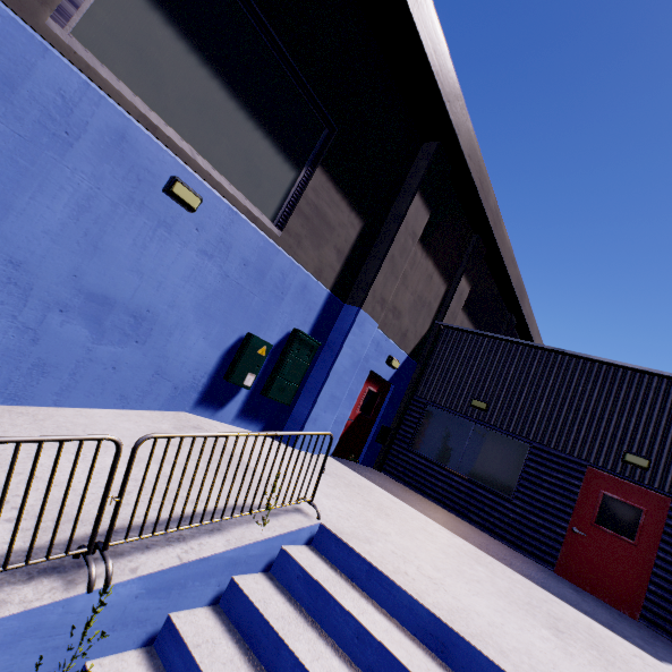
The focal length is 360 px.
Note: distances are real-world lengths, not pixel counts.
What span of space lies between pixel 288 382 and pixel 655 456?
26.7 ft

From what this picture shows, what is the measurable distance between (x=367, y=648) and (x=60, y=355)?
16.5 ft

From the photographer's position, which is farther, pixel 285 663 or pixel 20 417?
pixel 20 417

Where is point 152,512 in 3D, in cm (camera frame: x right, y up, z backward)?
(-171, -165, -344)

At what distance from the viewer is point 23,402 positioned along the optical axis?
190 inches

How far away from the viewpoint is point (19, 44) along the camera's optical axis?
4065 mm

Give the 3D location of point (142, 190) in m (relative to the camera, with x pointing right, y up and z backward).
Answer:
(-2.76, 2.08, -5.23)

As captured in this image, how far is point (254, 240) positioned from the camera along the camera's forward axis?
6.70m

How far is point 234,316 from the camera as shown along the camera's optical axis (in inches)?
266

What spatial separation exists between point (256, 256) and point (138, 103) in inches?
109

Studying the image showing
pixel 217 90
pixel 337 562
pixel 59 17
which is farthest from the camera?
pixel 217 90

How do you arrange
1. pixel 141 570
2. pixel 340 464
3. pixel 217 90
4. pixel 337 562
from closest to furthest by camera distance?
pixel 141 570, pixel 337 562, pixel 217 90, pixel 340 464

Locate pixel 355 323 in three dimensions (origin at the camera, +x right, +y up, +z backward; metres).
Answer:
(0.46, 0.31, -8.55)

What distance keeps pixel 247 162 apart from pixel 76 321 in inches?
147

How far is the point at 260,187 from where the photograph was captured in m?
6.68

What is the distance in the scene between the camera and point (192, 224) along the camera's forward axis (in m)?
5.84

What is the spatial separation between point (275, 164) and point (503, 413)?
8.34 metres

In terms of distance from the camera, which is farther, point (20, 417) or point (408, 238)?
point (408, 238)

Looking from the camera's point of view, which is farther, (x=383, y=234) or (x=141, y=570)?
(x=383, y=234)

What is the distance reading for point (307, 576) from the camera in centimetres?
347

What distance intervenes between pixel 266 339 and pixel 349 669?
5.44 meters

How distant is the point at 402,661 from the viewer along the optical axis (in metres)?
2.79

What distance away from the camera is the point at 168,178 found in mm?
5435
